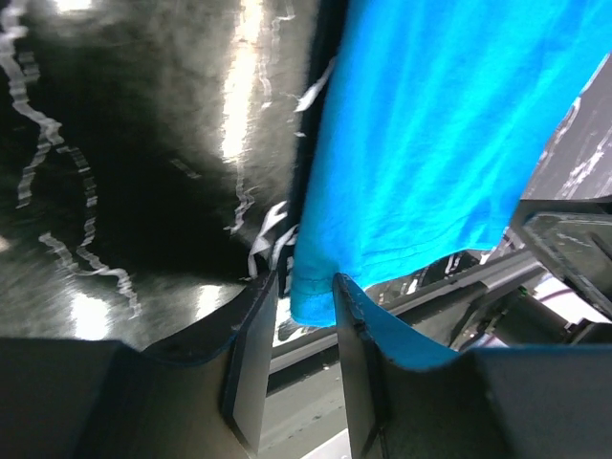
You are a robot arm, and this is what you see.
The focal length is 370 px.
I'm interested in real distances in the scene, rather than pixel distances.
* **point x=478, y=242 distance from point x=283, y=295:** 14 cm
* **farther item, point x=269, y=383 vs point x=269, y=240:** point x=269, y=383
* **nearer the camera, point x=260, y=230 or point x=478, y=242:** point x=260, y=230
* **point x=283, y=295 distance from viewpoint:** 16 cm
* **3D dist point x=269, y=383 to point x=260, y=230:** 12 cm
